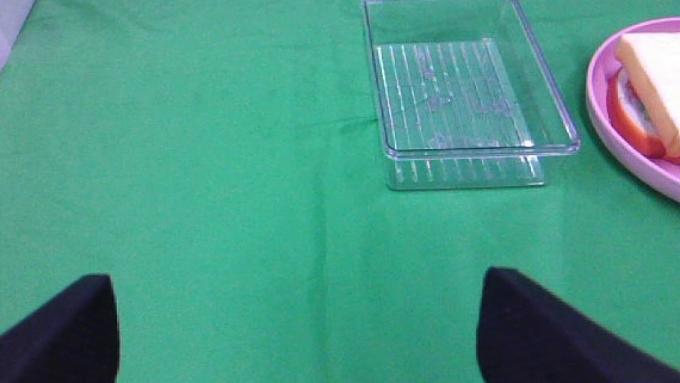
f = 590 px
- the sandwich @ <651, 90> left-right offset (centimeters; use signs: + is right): 26.6
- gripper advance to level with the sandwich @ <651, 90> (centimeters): 32.0
